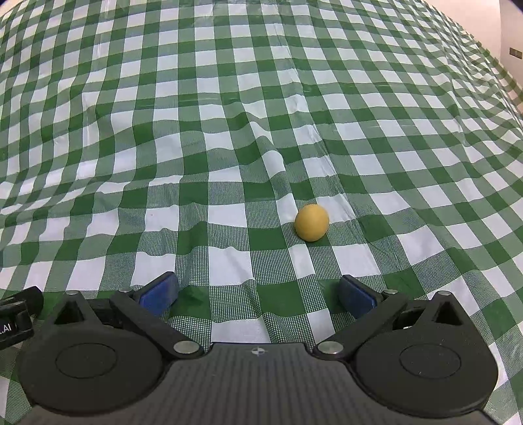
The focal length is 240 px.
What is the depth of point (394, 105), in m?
0.287
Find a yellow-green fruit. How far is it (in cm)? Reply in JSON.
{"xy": [311, 223], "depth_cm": 16.3}
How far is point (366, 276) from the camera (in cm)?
14.4
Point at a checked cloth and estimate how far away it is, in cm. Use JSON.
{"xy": [167, 135], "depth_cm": 25.3}
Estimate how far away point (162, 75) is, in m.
0.293
